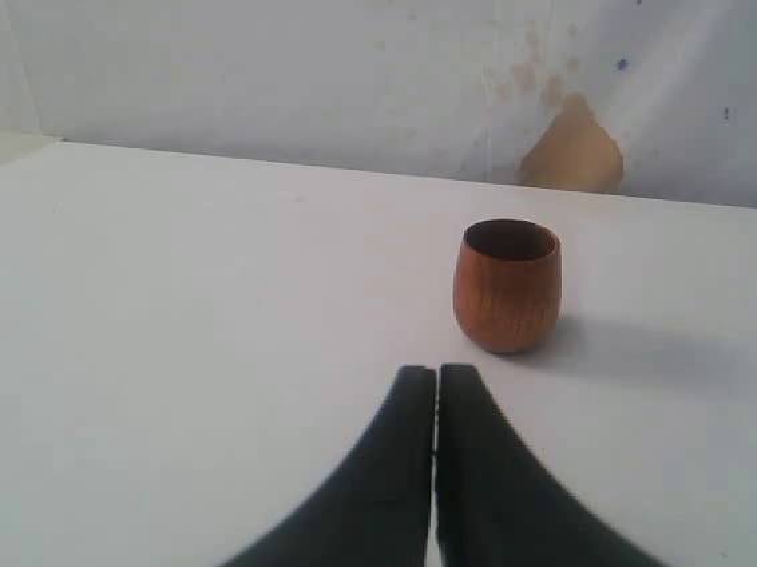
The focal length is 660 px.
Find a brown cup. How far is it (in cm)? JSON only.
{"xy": [506, 294], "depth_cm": 42.6}
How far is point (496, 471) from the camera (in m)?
0.080
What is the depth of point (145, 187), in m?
0.705
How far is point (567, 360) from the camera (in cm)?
45.8
